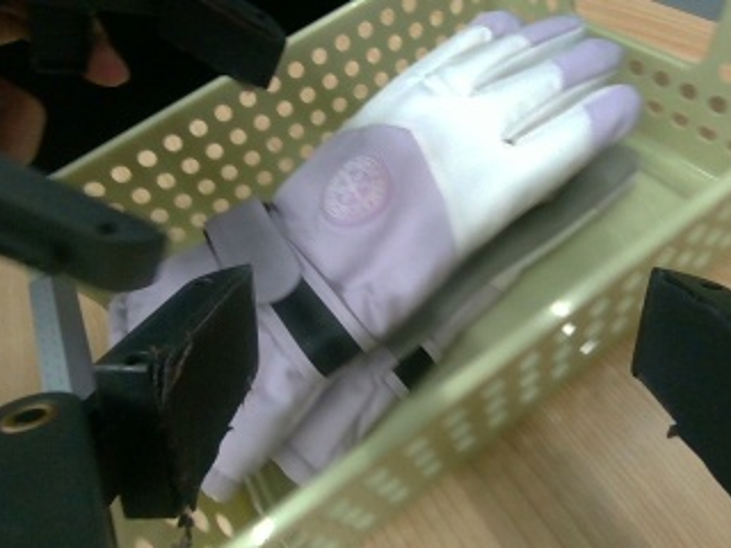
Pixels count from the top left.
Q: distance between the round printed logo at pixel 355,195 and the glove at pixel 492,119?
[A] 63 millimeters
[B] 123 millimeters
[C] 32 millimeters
[A]
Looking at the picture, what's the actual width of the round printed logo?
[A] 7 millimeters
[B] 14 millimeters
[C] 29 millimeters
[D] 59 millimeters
[C]
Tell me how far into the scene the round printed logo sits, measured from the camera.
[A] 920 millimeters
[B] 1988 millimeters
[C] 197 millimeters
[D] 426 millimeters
[C]
